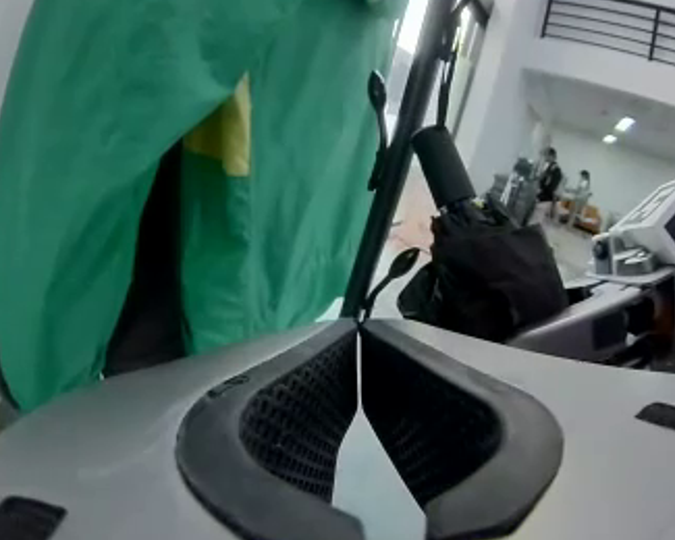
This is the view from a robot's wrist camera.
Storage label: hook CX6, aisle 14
- dist the rack pole located at (418,75) to the umbrella located at (478,260)? Reply in plain English.
- The distance from the rack pole located at (418,75) to the umbrella located at (478,260) is 16.9 cm.
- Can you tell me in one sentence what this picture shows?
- A gripper's view of green fabric hanging beside a dark pole with black hooks and a folded black umbrella, with people and equipment in a bright indoor space behind.
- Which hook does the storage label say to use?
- Hook CX6
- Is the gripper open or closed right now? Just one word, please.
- Closed
